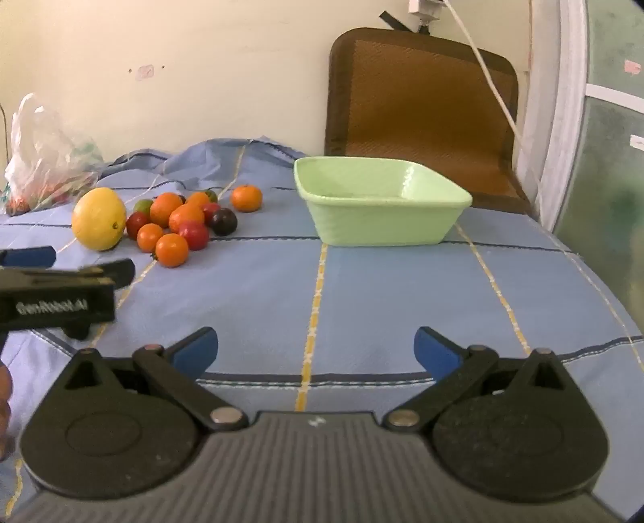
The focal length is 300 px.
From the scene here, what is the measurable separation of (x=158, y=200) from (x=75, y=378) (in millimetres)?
289

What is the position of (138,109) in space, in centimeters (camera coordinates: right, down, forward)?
(-35.1, -29.4, 46.7)

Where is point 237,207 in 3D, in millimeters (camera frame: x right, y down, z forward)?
(-94, -60, 350)

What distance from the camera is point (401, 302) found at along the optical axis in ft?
0.722

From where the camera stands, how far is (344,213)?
0.249 meters

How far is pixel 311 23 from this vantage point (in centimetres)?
39.8

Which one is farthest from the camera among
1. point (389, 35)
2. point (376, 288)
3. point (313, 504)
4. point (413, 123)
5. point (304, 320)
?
point (413, 123)

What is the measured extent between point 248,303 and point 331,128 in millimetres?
386

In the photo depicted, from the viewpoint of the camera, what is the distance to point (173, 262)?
24.2 centimetres

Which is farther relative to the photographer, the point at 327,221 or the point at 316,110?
the point at 316,110

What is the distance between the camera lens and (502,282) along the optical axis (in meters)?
0.241

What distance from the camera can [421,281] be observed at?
24.1 centimetres

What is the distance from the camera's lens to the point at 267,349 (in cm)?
18.0

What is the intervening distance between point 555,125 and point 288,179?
54.5 centimetres

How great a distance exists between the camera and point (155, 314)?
199 millimetres

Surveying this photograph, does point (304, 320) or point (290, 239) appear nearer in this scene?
point (304, 320)

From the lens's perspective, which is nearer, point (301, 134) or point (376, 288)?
point (376, 288)

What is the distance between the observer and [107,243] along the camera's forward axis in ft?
0.846

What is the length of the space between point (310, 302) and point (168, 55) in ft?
1.733

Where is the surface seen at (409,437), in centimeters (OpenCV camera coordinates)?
(1.8, 3.4, 4.7)

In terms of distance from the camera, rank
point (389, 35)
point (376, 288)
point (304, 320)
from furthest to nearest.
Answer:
point (389, 35), point (376, 288), point (304, 320)

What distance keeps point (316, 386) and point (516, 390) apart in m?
0.119

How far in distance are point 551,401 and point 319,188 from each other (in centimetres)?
37.2
